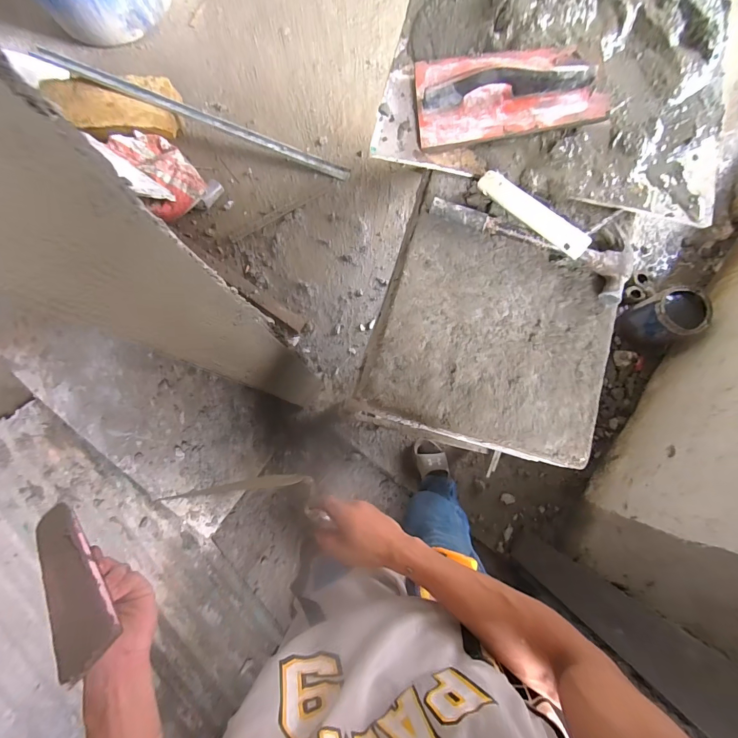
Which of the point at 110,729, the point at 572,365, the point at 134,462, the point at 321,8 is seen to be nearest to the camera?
the point at 110,729

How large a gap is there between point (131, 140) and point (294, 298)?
92.5cm

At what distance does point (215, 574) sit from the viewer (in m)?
1.286

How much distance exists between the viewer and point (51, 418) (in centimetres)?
138.4

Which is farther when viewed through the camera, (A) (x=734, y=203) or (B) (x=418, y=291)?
(A) (x=734, y=203)

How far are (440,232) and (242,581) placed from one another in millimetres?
1336

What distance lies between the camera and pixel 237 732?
0.277 metres

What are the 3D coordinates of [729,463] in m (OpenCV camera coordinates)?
(0.878, 0.230, 0.870)

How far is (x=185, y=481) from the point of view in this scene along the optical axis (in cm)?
133.1

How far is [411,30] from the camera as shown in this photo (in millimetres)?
642

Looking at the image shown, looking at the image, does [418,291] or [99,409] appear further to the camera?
[99,409]

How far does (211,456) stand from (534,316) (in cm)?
124.5

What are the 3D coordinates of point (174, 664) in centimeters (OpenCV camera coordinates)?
(-66.8, 101.6, 123.1)

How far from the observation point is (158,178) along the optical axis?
1376 millimetres

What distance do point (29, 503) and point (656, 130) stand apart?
211.6cm

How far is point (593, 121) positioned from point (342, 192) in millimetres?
1098

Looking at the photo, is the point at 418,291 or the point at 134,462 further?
the point at 134,462

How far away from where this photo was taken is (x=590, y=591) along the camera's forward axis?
822 millimetres

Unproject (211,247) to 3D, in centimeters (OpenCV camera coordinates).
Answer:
(-65.4, -50.6, 148.5)

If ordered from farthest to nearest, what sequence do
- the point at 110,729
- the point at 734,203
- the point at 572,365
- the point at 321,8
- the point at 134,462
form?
the point at 321,8 → the point at 734,203 → the point at 134,462 → the point at 572,365 → the point at 110,729

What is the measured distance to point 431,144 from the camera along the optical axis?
0.584 metres

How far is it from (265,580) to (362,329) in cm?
99.0

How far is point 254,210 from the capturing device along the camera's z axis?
151.4cm
